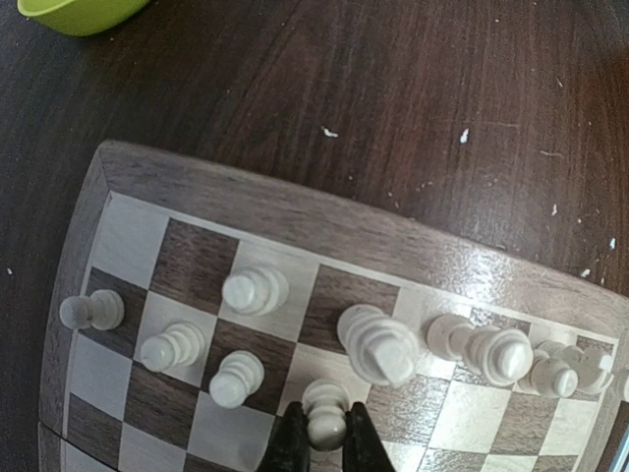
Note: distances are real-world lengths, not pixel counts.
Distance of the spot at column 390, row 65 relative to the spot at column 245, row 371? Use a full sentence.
The vector from the spot at column 245, row 371 to the spot at column 390, row 65 has a length of 159 millimetres.

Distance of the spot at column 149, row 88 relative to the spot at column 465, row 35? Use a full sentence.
The vector from the spot at column 465, row 35 to the spot at column 149, row 88 has a length of 185 millimetres.

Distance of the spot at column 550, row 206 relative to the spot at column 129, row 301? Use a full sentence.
The vector from the spot at column 129, row 301 to the spot at column 550, row 206 has a length of 207 millimetres.

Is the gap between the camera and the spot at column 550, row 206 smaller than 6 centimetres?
Nope

